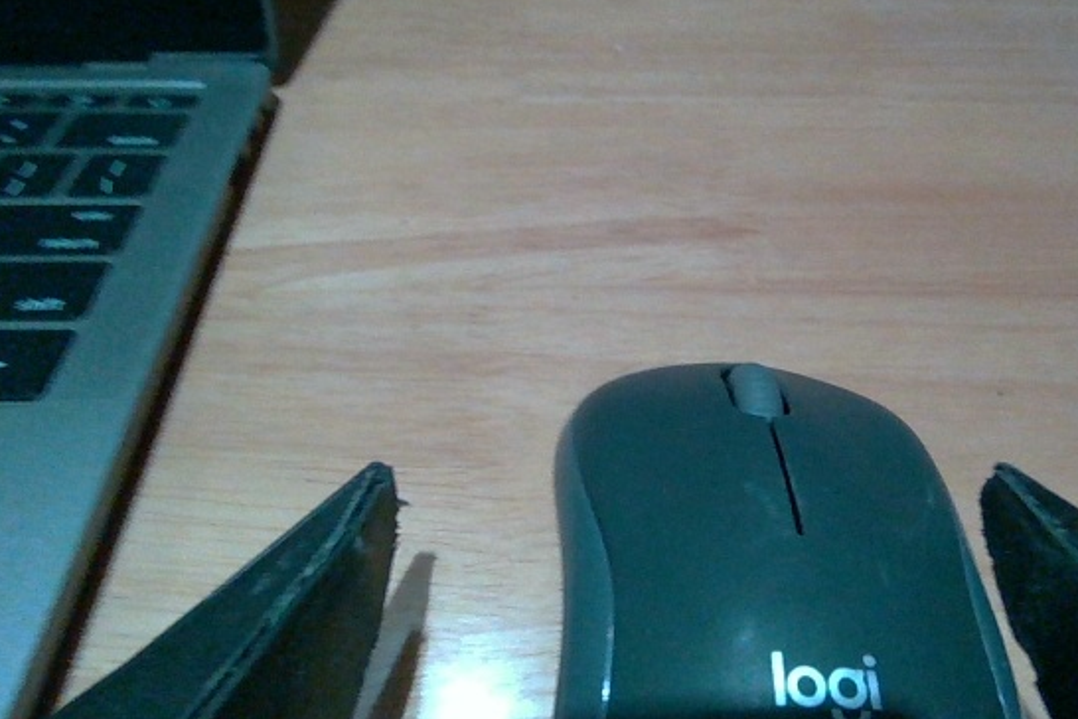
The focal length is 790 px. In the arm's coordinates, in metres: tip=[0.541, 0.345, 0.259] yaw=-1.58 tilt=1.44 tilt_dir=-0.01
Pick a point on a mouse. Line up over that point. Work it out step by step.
Mouse: at (776, 609)
Spot straight below the gripper: (679, 508)
Gap right in the picture ≈ 0.010 m
Gap up in the picture ≈ -0.015 m
Picture right, in the arm's axes = (cos(yaw), sin(yaw)) = (cos(-1.58), sin(-1.58)) = (-0.009, -1.000)
Picture up, in the arm's axes = (-sin(yaw), cos(yaw)) = (1.000, -0.009)
Move = gap right × picture right + gap up × picture up = 0.010 × (-0.009, -1.000) + (-0.015) × (1.000, -0.009) = (-0.015, -0.010) m
Target = tip + move = (0.541, 0.345) + (-0.015, -0.010) = (0.526, 0.335) m
Length of the move = √((-0.015)² + (-0.010)²) = 0.018 m
Lined up to begin with (within 0.02 m)? 0.018 < 0.02, so yes
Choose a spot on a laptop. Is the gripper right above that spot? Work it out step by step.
Laptop: at (85, 232)
Spot straight below the gripper: (679, 508)
Gap right in the picture ≈ -0.121 m
Gap up in the picture ≈ 0.075 m
Picture right, in the arm's axes = (cos(yaw), sin(yaw)) = (cos(-1.58), sin(-1.58)) = (-0.009, -1.000)
Picture up, in the arm's axes = (-sin(yaw), cos(yaw)) = (1.000, -0.009)
Move = gap right × picture right + gap up × picture up = -0.121 × (-0.009, -1.000) + 0.075 × (1.000, -0.009) = (0.076, 0.120) m
Target = tip + move = (0.541, 0.345) + (0.076, 0.120) = (0.617, 0.465) m
Length of the move = √(0.076² + 0.120²) = 0.142 m
Lined up (within 0.02 m)? 0.142 ≥ 0.02, so no
